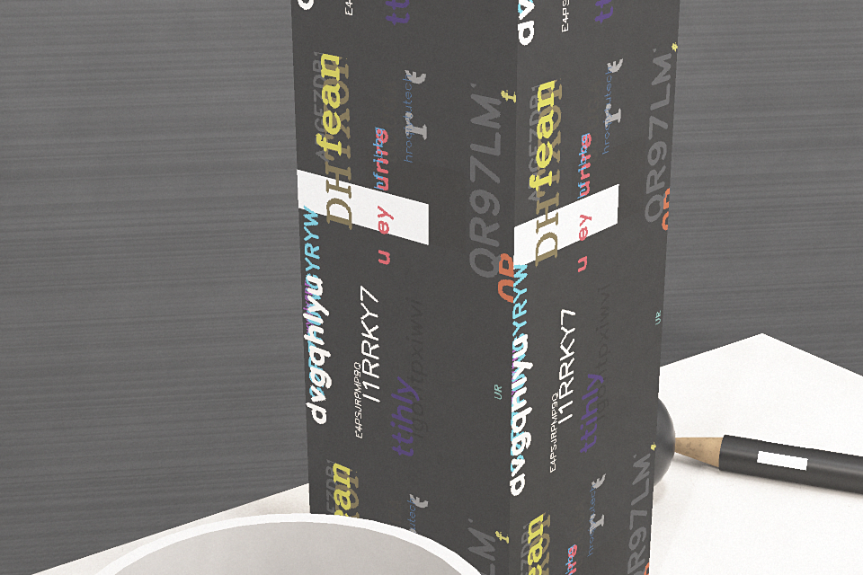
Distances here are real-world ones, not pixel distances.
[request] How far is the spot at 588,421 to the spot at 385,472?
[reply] 55 mm
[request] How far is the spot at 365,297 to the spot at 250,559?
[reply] 125 mm
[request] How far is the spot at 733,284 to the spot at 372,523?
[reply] 562 mm
